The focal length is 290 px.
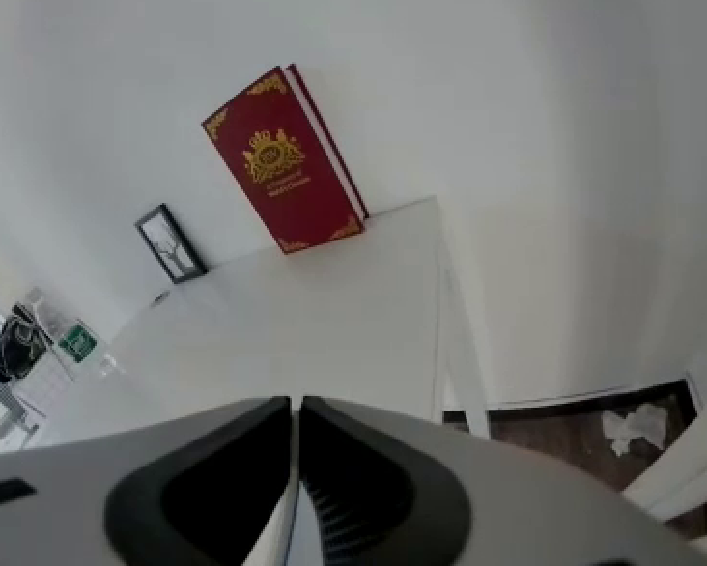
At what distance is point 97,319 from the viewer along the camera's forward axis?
1130 mm

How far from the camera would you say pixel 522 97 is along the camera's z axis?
1.051 ft

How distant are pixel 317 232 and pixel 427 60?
0.981ft

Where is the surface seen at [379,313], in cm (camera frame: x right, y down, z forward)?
(2.7, 3.2, 30.3)

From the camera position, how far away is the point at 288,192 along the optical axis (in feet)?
1.42

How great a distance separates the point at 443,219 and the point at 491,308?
0.21 metres

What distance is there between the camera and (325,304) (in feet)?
1.17

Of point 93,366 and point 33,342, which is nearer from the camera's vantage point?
point 93,366

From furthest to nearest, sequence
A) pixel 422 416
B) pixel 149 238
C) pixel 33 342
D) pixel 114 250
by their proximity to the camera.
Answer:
pixel 33 342 → pixel 114 250 → pixel 149 238 → pixel 422 416

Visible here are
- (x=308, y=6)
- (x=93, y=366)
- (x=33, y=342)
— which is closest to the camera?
(x=308, y=6)

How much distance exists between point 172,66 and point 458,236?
56.3cm

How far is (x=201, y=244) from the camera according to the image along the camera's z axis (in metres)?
0.62

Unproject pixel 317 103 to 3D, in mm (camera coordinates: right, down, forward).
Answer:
(-45, -260, 376)

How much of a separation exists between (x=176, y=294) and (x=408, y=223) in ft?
1.87

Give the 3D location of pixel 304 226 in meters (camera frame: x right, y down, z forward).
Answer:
(-0.080, -0.093, 0.472)

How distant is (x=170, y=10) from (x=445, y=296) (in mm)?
573

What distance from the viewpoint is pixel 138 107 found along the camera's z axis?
0.41 meters

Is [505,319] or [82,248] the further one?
[82,248]

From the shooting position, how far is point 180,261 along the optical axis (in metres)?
0.66

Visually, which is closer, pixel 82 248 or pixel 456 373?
pixel 456 373

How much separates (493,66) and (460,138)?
10.3 cm

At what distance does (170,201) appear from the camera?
55.5 cm

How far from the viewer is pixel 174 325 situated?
502 mm
